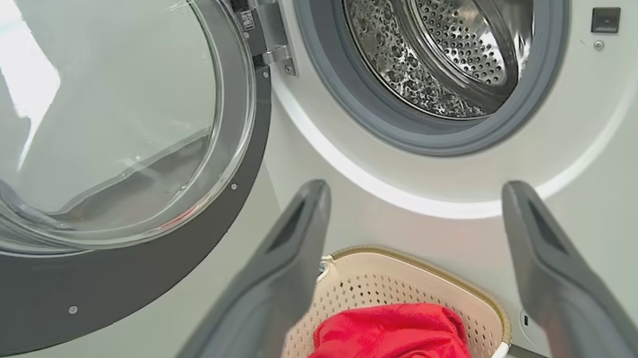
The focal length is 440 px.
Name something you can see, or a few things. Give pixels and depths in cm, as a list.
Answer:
- drum [444,11]: 48.3 cm

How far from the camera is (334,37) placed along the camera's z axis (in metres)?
0.550

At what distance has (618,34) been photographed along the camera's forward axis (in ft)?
1.161

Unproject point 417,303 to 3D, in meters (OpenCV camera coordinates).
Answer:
(0.134, 0.174, 0.592)

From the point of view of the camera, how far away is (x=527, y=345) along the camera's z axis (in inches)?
22.83

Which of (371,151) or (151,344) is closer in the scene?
(371,151)

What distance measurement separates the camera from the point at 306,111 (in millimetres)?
628

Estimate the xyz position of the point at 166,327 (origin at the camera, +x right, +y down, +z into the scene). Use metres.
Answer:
(-0.293, 0.288, 0.902)

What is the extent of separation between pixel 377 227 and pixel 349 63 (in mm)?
246

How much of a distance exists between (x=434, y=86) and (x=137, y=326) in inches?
29.36

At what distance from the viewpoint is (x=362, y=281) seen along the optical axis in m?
0.689

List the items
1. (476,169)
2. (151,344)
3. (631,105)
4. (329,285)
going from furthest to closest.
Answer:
(151,344) > (329,285) > (476,169) > (631,105)

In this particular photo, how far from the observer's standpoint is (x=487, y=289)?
1.897 feet

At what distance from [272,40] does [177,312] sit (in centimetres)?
61.2

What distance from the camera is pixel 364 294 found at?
692 mm

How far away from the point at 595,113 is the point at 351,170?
1.083 ft

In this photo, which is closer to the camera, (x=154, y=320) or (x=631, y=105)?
(x=631, y=105)

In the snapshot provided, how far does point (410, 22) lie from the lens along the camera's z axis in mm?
505
